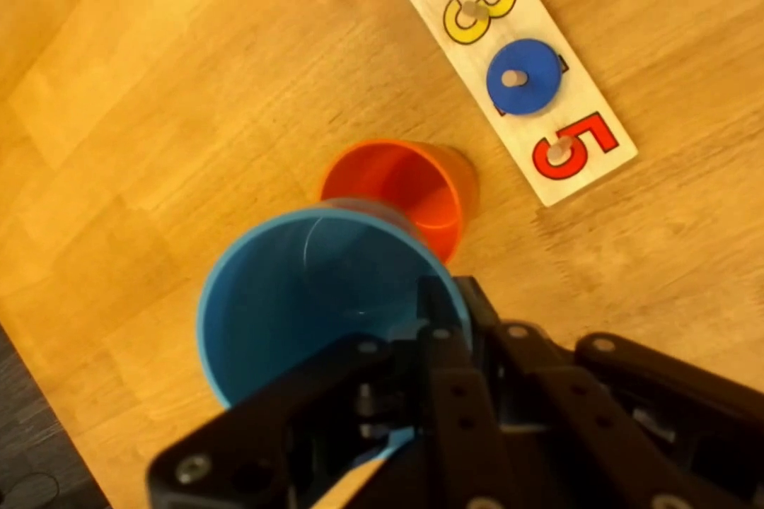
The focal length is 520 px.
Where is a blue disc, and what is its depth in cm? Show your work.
Location: (528, 55)
Opposite edges: (523, 39), (523, 114)
Size in the image = 114 - 39 = 75 px
True size ≈ 3.8 cm
Distance = focal length · true size / size in the image = 520 · 3.8 / 75 = 26.3 cm
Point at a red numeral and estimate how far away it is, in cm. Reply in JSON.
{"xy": [591, 124], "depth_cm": 27.3}
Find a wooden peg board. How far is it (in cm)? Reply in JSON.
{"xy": [471, 36], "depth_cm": 28.5}
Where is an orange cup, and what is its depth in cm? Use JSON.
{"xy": [414, 175], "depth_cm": 31.5}
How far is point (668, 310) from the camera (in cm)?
29.4
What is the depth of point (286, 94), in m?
0.357
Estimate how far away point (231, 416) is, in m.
0.096
